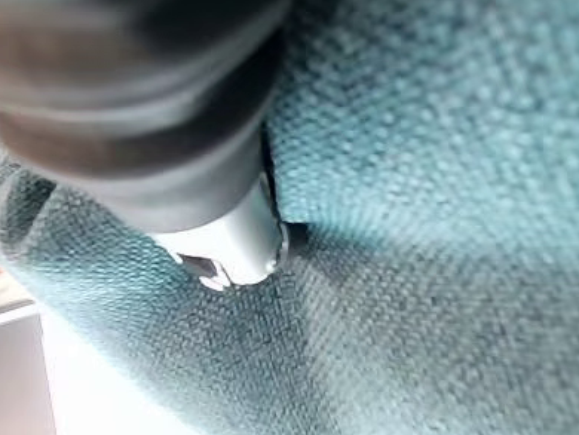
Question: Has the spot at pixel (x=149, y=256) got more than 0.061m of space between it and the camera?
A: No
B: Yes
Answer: B

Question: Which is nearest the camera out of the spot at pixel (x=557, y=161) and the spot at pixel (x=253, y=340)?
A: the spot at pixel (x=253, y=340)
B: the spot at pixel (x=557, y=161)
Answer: B

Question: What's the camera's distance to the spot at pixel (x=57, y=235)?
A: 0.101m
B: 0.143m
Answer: A

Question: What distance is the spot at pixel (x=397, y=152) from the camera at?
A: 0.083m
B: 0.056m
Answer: A

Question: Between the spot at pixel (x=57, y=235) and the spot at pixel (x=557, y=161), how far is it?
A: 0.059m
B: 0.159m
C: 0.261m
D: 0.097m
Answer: D

